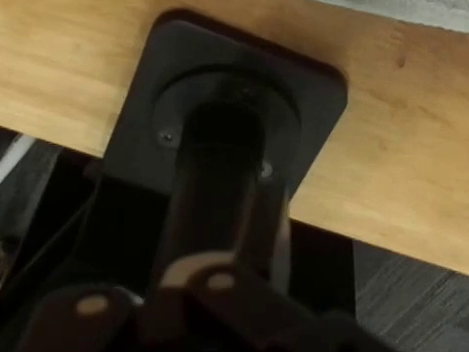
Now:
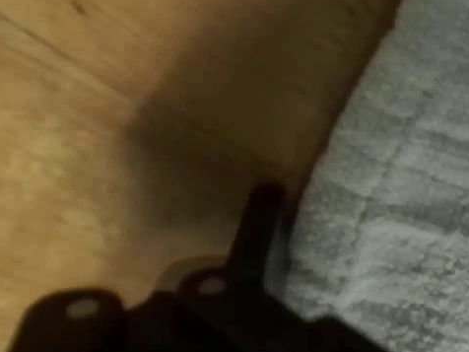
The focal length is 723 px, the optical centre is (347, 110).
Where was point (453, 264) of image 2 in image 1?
out of view
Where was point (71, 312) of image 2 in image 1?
on the gripper
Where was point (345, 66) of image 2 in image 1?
out of view
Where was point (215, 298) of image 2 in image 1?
on the gripper
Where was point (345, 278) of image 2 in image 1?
out of view
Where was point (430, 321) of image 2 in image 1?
out of view
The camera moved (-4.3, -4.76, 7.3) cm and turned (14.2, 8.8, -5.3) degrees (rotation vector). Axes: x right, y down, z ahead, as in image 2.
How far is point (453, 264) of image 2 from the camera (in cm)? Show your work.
Match in image 1: out of view, so can't triangulate
Estimated depth ≈ 16.5 cm
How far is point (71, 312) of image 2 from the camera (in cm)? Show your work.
Match in image 1: it moves with the camera, so can't triangulate
Estimated depth ≈ 10.5 cm
